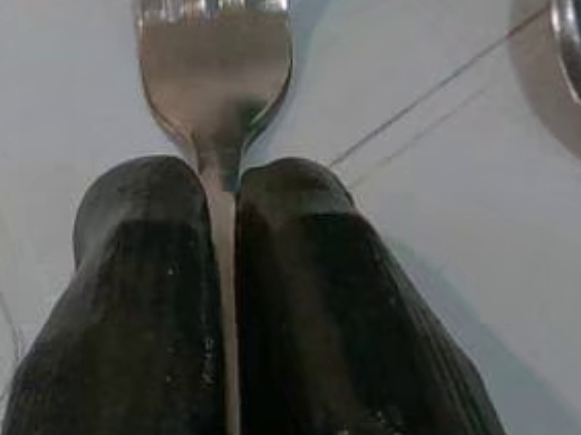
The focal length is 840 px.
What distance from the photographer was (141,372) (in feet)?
0.206

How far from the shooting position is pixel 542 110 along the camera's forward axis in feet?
0.397

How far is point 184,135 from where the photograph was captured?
0.408 ft

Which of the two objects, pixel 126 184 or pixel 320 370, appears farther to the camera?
pixel 126 184

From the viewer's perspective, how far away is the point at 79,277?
7.9 centimetres

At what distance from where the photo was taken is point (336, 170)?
0.378ft

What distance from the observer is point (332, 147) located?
0.384 ft

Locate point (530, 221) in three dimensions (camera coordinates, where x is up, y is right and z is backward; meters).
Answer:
(0.000, 0.029, -0.110)

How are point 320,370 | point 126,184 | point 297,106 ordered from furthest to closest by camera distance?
point 297,106
point 126,184
point 320,370

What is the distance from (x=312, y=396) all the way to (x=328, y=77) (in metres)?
0.068

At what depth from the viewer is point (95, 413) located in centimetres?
6.0

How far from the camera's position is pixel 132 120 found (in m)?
0.122

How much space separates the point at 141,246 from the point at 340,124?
50mm

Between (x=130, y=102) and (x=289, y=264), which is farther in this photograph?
(x=130, y=102)

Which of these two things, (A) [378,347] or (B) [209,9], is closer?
(A) [378,347]

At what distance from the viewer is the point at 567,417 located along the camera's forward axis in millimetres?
96

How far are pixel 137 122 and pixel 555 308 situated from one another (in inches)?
2.40

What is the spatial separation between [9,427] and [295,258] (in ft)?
0.096

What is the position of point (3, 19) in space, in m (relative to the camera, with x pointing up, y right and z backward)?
(0.034, -0.049, -0.136)

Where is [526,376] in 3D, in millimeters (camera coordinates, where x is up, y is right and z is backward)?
(-17, 25, -99)

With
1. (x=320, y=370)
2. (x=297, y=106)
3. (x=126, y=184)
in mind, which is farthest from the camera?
(x=297, y=106)

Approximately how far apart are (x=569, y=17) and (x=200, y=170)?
5.5 centimetres

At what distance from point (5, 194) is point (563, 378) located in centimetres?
7.3
